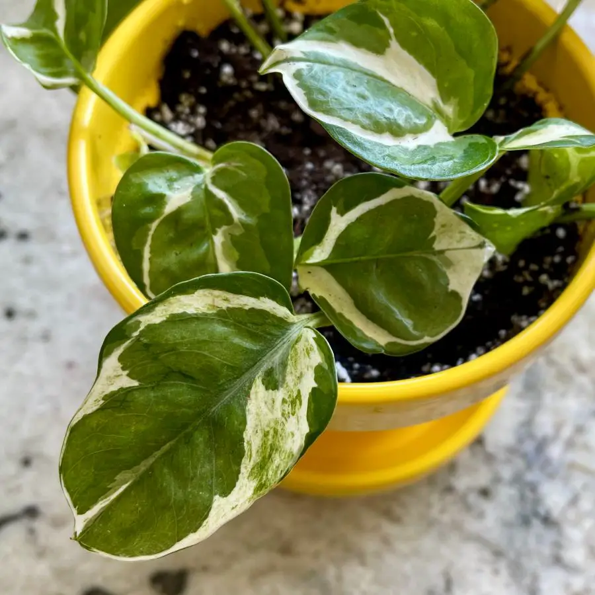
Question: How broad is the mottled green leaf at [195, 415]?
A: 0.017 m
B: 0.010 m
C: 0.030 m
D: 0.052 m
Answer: D: 0.052 m

